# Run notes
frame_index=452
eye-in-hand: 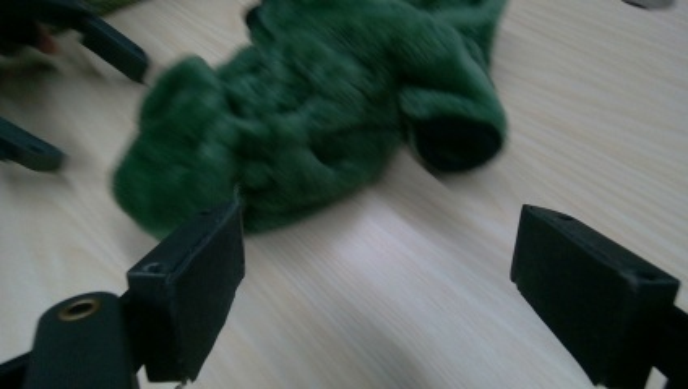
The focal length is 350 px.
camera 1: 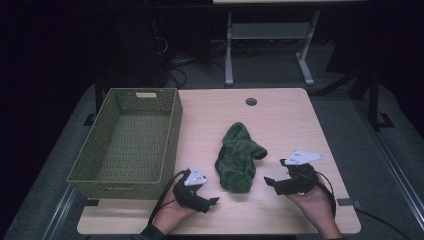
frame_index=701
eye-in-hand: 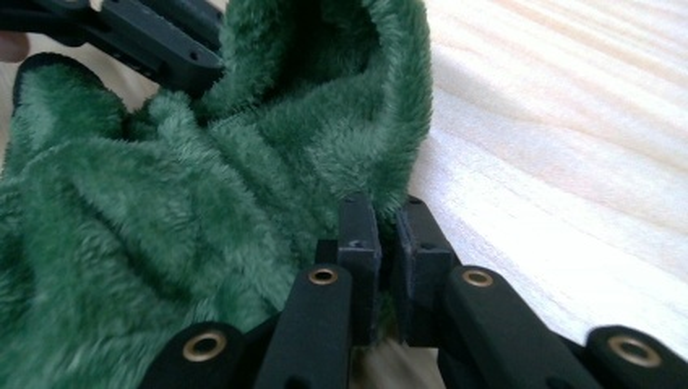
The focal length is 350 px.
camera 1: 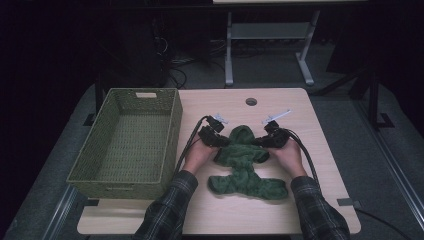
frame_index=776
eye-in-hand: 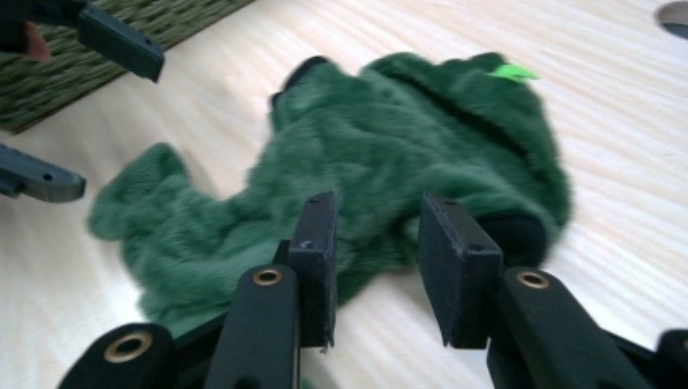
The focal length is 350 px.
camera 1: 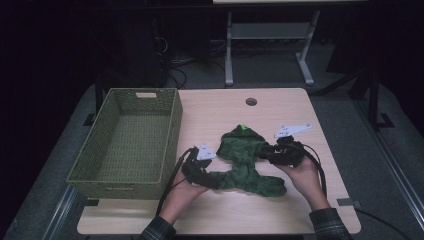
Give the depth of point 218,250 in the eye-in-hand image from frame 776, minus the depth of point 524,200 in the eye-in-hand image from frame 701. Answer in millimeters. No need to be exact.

60 millimetres

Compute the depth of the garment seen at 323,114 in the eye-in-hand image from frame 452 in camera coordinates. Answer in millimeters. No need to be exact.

165 millimetres

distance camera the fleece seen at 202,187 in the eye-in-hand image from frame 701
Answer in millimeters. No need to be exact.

96 millimetres

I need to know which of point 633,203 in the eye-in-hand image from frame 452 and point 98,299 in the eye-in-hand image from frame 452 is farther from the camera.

point 633,203 in the eye-in-hand image from frame 452

